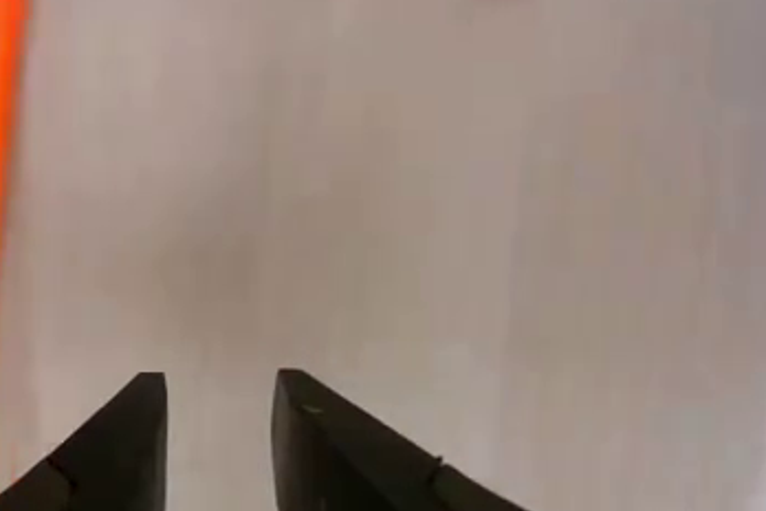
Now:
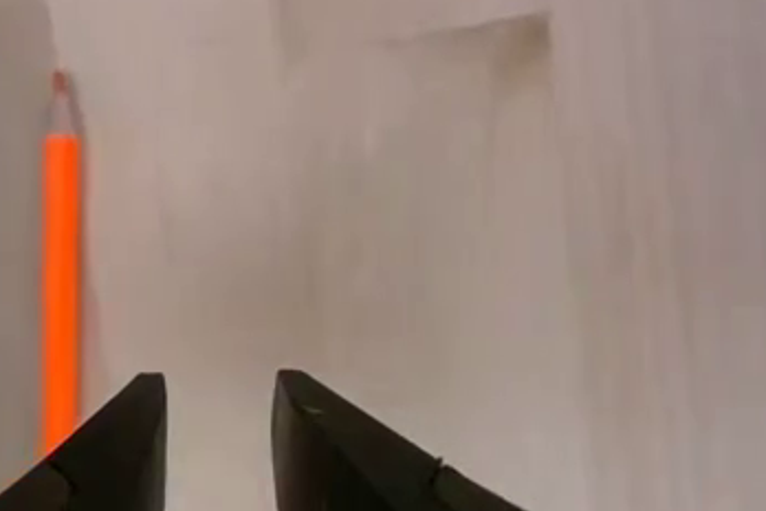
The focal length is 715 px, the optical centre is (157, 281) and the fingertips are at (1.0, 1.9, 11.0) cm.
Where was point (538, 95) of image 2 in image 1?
[516, 19]
